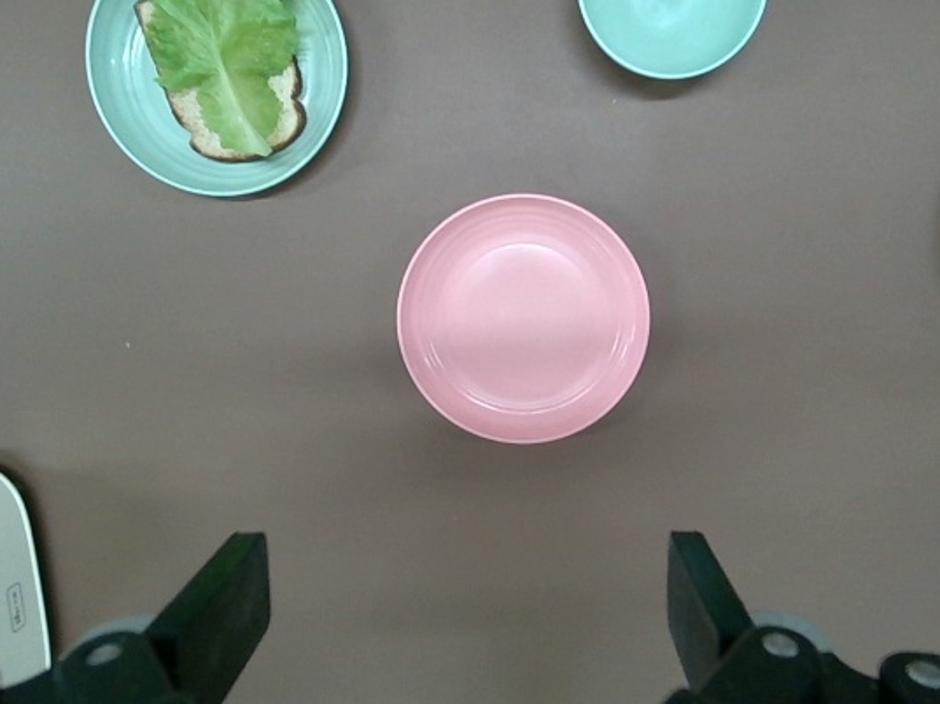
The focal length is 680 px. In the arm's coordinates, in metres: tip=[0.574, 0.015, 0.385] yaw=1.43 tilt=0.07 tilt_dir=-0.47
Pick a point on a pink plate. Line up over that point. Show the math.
Pink plate: pixel (520, 293)
Where the gripper would land: (511, 295)
Gap right in the picture: about 0.008 m
Gap up in the picture: about 0.002 m
Picture right, in the arm's axes = (cos(yaw), sin(yaw)) = (cos(1.43), sin(1.43)) = (0.140, 0.990)
Picture up, in the arm's axes = (-sin(yaw), cos(yaw)) = (-0.990, 0.140)
Move = gap right * picture right + gap up * picture up = 0.008 * (0.140, 0.990) + 0.002 * (-0.990, 0.140) = (-0.001, 0.008) m
Target = tip + move = (0.574, 0.015) + (-0.001, 0.008) = (0.573, 0.023) m
Distance to move = sqrt((-0.001)^2 + 0.008^2) = 0.008 m
Lined up before the move (within 0.02 m)? 0.008 < 0.02, so yes
